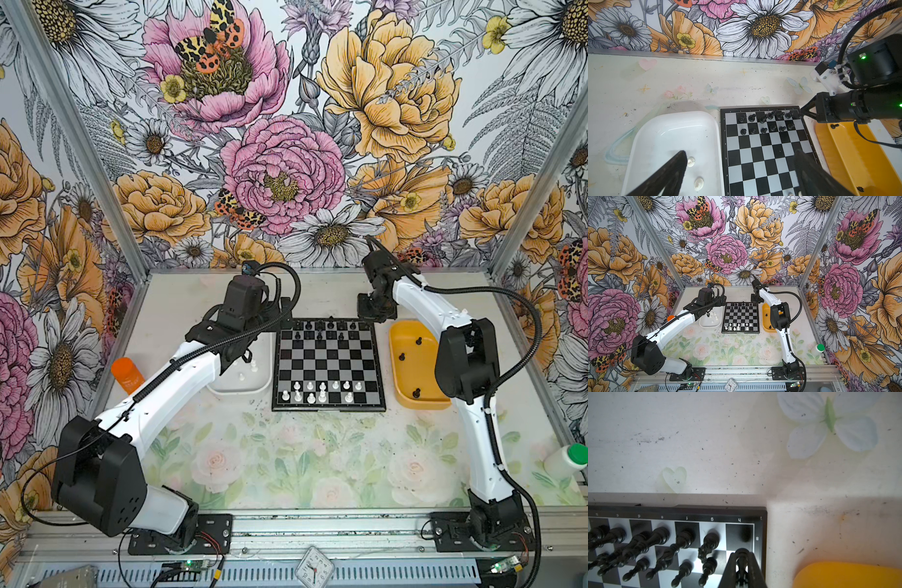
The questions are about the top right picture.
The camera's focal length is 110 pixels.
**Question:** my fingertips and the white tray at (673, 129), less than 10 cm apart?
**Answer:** No

